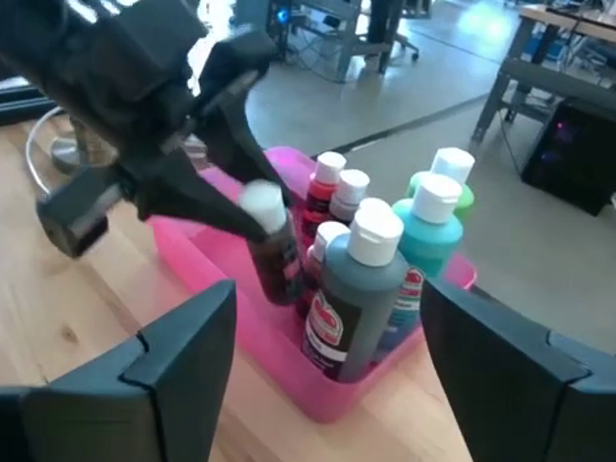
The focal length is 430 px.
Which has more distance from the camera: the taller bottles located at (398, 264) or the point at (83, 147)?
the point at (83, 147)
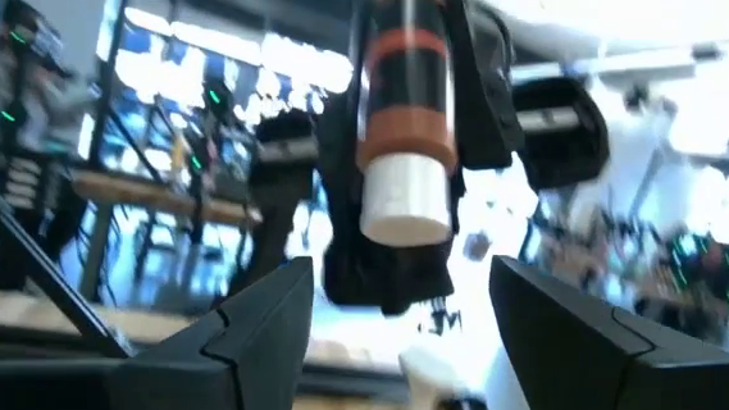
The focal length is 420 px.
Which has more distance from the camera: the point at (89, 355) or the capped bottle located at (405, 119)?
the point at (89, 355)
